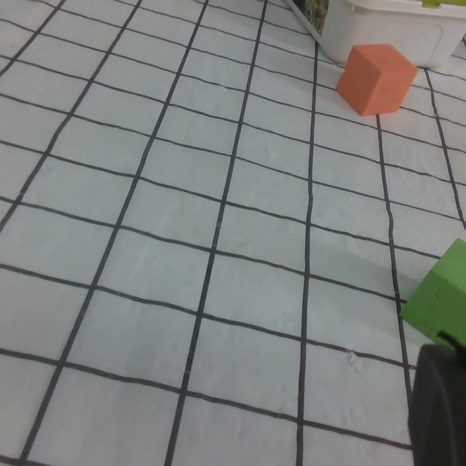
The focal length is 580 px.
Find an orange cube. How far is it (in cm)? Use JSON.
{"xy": [376, 79], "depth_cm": 38.1}
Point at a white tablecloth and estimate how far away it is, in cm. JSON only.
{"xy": [82, 195], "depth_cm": 28.4}
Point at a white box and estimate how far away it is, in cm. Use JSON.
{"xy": [387, 30], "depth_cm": 42.6}
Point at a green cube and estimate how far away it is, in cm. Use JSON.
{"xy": [460, 301], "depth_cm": 25.3}
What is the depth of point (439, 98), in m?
0.447
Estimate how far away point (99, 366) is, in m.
0.222
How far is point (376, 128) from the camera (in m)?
0.394
